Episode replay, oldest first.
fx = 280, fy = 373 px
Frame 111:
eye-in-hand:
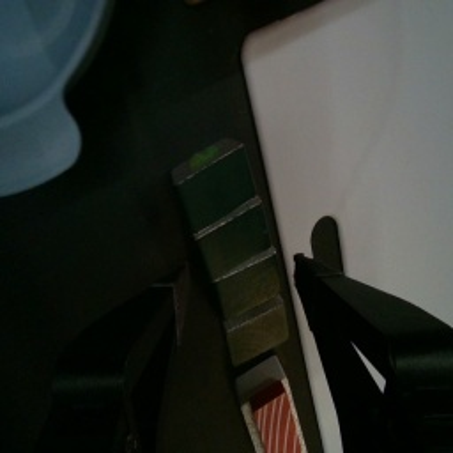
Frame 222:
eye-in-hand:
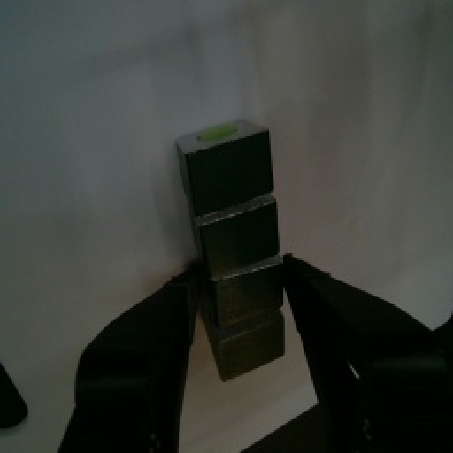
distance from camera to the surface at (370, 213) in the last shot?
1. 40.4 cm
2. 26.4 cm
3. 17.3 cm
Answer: 3
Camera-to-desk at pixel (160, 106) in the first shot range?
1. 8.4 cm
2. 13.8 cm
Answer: 2
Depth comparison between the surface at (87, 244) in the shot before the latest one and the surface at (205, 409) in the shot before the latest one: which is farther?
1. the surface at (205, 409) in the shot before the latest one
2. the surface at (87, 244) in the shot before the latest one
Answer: 1
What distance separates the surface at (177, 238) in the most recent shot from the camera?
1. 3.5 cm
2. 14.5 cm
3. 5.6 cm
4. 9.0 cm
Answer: 2
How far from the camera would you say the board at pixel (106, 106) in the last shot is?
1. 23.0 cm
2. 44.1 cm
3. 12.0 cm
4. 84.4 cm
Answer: 3
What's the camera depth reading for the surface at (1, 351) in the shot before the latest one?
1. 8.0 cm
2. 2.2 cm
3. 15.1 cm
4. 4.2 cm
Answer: 3
